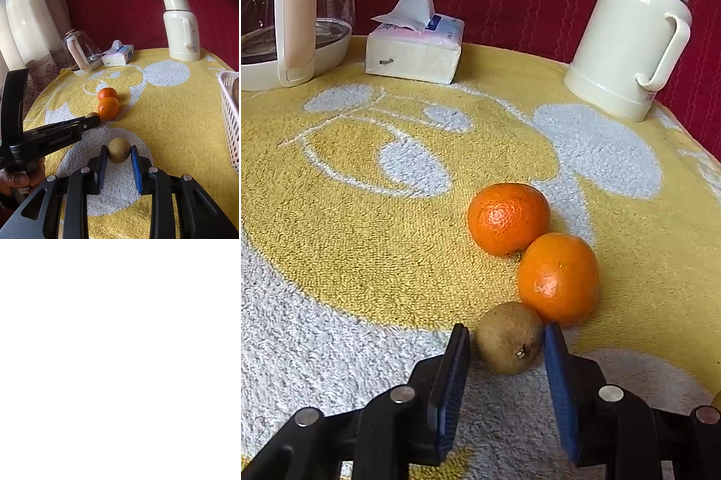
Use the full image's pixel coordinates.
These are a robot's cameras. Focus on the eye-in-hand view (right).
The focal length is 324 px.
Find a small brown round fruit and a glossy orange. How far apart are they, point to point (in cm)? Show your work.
Small brown round fruit: pixel (510, 344), depth ≈ 11.3 cm
Glossy orange: pixel (558, 278), depth ≈ 12.8 cm
Difference across the image ≈ 3.0 cm
Depth difference = 12.8 − 11.3 = 1.5 cm
Total distance = √(difference across the image² + depth difference²) = √(3.0² + 1.5²) = 3.4 cm
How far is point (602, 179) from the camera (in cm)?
24.4
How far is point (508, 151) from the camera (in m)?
0.226
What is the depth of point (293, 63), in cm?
18.9
